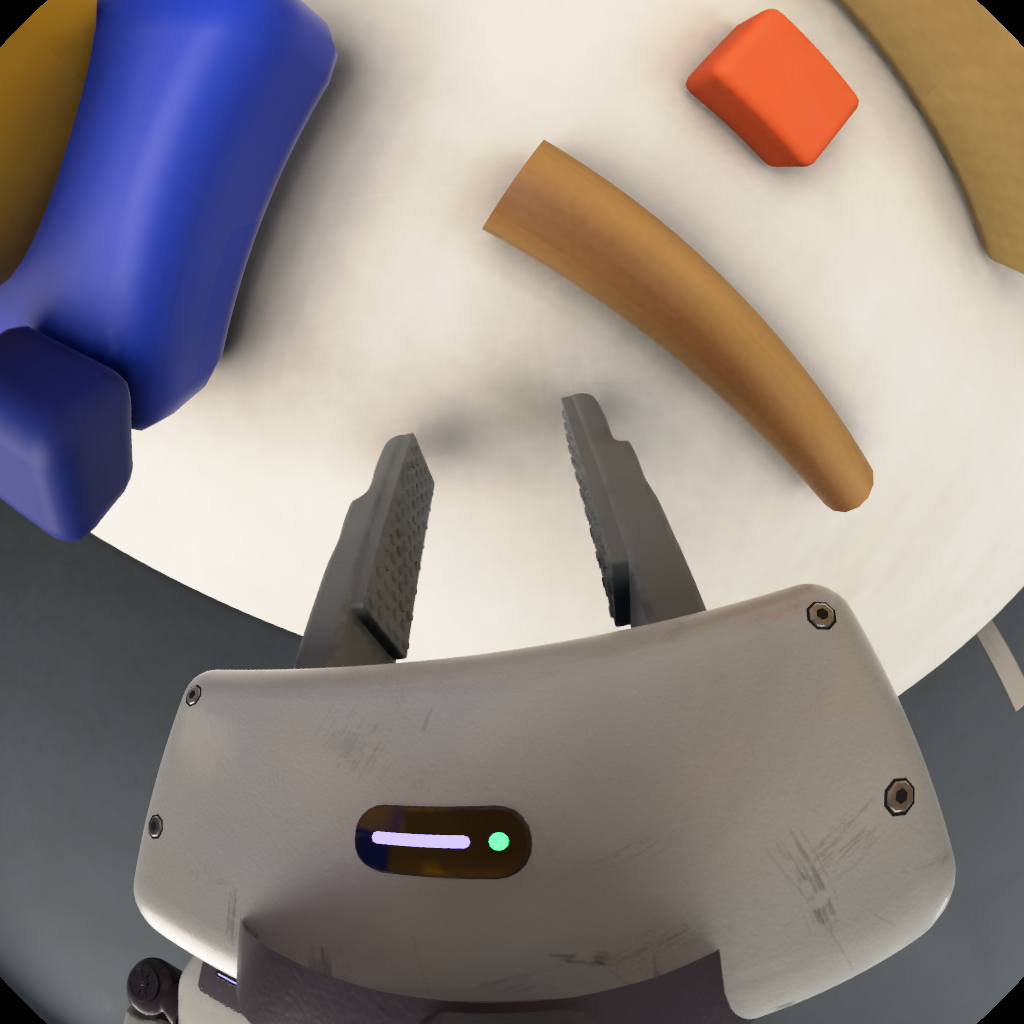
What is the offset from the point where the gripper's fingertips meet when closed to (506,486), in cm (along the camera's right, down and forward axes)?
(0.4, 1.9, 2.1)

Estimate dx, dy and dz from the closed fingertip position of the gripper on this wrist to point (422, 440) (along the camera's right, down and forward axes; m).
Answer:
(-0.027, 0.003, 0.006)

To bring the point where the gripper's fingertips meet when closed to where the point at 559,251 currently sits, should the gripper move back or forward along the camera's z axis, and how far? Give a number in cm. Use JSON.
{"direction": "back", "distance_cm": 5.7}

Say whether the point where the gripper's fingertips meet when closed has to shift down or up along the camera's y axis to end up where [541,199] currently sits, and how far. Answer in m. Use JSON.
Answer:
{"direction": "up", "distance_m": 0.041}

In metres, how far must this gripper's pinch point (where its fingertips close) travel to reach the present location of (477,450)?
0.014

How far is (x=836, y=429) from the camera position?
0.117 m

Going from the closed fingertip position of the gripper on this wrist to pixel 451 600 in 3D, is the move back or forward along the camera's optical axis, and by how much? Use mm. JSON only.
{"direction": "forward", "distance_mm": 67}

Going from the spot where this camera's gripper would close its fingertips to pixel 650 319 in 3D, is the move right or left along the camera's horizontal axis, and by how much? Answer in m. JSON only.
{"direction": "right", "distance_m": 0.043}

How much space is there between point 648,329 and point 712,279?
0.023 metres

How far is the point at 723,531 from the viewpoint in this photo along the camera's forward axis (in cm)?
18.5

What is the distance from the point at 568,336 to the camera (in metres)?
0.126

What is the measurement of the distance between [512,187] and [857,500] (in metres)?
0.174

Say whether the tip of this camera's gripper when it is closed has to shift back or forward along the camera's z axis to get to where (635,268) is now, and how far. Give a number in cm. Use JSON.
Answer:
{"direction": "back", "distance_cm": 5.7}

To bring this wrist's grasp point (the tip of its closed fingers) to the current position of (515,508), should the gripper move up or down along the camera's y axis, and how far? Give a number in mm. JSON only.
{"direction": "down", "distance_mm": 28}

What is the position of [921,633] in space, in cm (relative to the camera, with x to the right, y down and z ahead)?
(50.4, 15.0, 32.0)

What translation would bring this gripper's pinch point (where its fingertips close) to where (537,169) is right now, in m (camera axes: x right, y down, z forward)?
(0.012, -0.047, -0.072)

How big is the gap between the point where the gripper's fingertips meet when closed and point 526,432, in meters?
0.013

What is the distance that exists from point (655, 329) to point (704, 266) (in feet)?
0.075

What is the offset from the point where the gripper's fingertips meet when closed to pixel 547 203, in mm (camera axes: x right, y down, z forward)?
(14, -40, -67)

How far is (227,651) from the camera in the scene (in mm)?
1322
